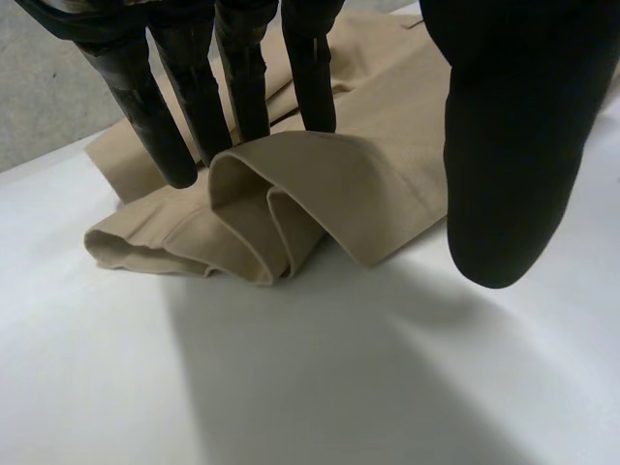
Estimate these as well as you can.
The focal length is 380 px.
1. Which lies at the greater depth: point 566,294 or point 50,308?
point 50,308
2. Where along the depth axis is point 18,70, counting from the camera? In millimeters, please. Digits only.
569
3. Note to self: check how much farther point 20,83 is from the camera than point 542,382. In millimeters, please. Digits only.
400
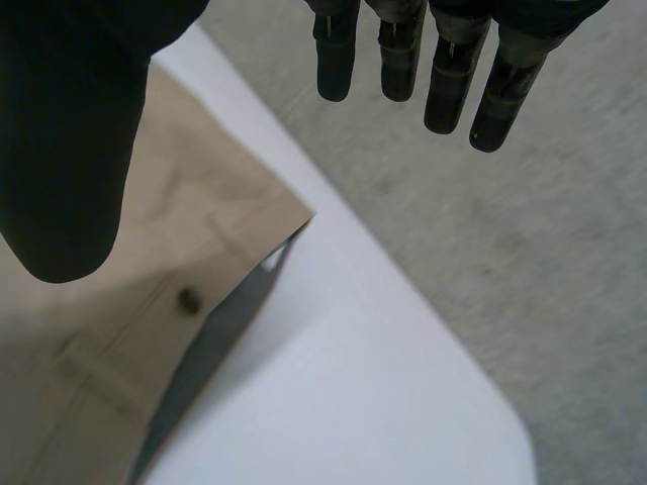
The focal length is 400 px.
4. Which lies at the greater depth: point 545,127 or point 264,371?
point 545,127
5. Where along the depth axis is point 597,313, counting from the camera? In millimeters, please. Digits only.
542
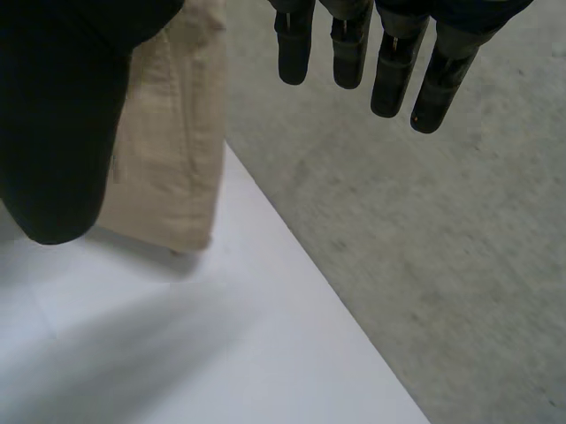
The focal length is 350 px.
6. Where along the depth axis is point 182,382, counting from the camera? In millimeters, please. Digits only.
355
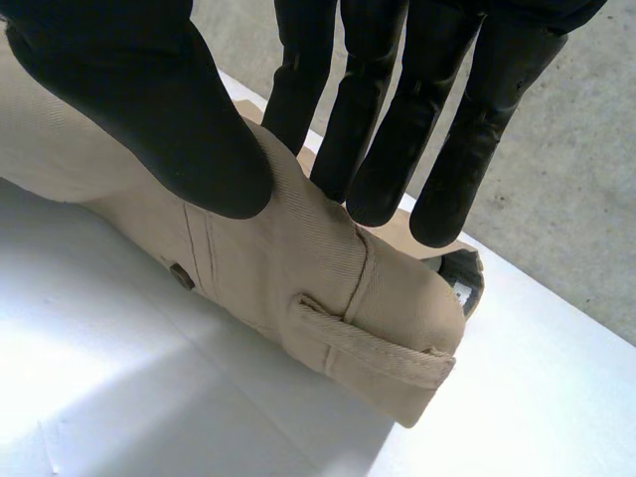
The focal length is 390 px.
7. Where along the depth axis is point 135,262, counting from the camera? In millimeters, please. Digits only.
232
